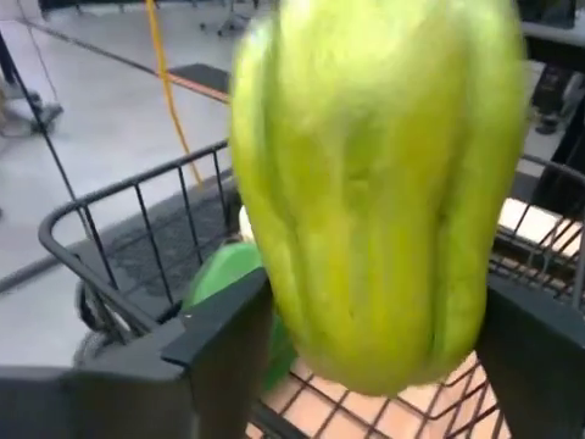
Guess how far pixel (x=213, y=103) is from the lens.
Roughly 282.3 centimeters from the viewpoint.

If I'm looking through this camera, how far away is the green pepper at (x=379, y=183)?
Looks like 6.8 centimeters.

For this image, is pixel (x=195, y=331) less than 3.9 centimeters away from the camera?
No.

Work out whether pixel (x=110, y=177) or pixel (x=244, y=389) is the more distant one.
Pixel (x=110, y=177) is more distant.

